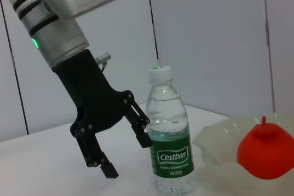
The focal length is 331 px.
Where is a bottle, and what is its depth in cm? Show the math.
Location: (171, 141)
Opposite edges: (148, 134), (188, 129)
Apparent span = √((188 − 148)² + (134 − 129)²) = 40 px
True span ≈ 5.6 cm
Distance = focal length × true span ÷ apparent span = 331 × 5.6 ÷ 40 = 46.3 cm
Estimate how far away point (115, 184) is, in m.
0.525
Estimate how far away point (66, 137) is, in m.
0.790
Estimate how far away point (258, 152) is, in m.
0.466
